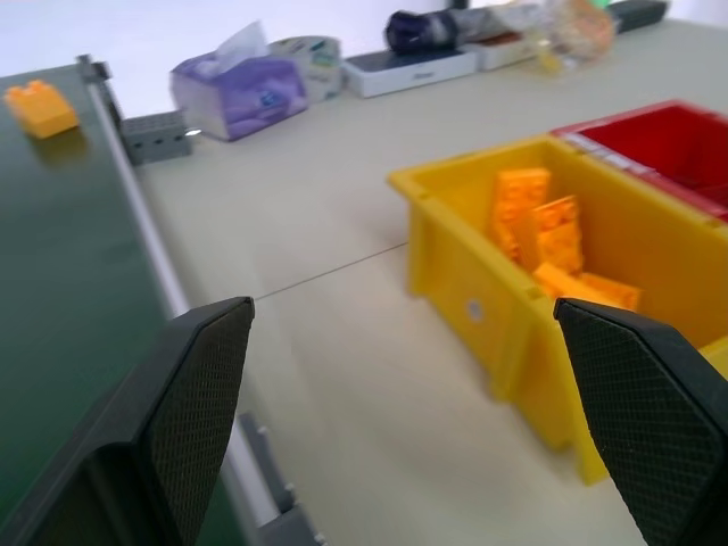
From the camera's point of view, is the surface at (489, 407) or the surface at (410, 52) farther away? Reply in plain English. Answer: Comparing the surface at (410, 52) with the surface at (489, 407), the object at greater depth is the surface at (410, 52).
How far is the surface at (490, 296) from where the picture was taken? (in inches) Reply in plain English. Answer: The camera is separated from the surface at (490, 296) by 8.6 inches.
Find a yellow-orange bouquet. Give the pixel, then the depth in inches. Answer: I can't answer that: there isn't a yellow-orange bouquet in the photo.
How far away does the block @ (40, 107) sit from the point where this was shot? (in inches) Reply in plain English. Answer: The camera sees the block @ (40, 107) at a depth of 14.0 inches.
